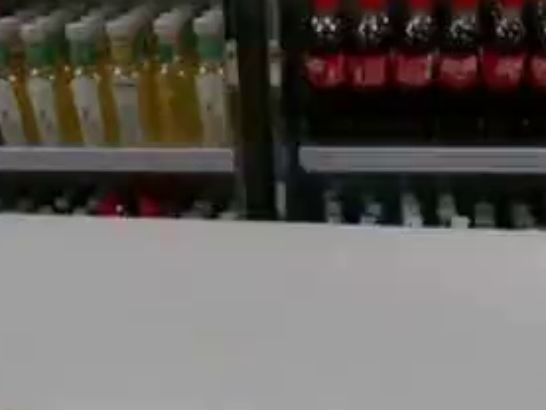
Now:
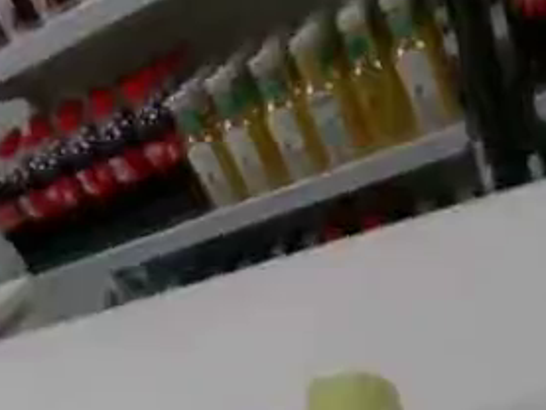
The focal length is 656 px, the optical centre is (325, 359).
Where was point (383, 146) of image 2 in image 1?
[168, 144]
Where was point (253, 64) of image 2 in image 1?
[71, 27]
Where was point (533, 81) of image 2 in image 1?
[302, 135]
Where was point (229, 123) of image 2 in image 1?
[35, 71]
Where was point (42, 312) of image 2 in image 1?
out of view
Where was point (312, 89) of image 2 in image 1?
[119, 72]
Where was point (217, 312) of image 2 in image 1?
out of view
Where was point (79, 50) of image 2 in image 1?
out of view
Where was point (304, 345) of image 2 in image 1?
out of view
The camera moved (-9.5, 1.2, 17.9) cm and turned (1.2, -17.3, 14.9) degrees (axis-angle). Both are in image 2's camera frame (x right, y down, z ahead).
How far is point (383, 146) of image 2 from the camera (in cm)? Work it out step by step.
Same point in image 1: (168, 144)
Lens distortion: small
With the camera's turn undone = (168, 144) rotated by (-1.2, 17.3, -14.9) degrees = (321, 187)
Shift in x = 321 - 383 = -62 px
Pixels from centre = 321 - 325 = -4 px
Depth = (focal length · move right - pixels from centre · move ahead) / shift = (656 · (-9.5) - (-4) · 17.9) / (-62) = (-6232 - (-71.6)) / (-62) = -6160.4 / (-62) = 99.4 cm
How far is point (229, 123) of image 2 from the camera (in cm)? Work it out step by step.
Same point in image 1: (35, 71)
Lens distortion: small
With the camera's turn undone = (35, 71) rotated by (-1.2, 17.3, -14.9) degrees = (195, 164)
Shift in y = 164 - 123 = 41 px
Pixels from centre = 164 - 359 = -195 px
Depth = (focal length · move down - pixels from centre · move ahead) / shift = (656 · 1.2 - (-195) · 17.9) / 41 = (787.2 - (-3490.5)) / 41 = 4277.7 / 41 = 104.3 cm
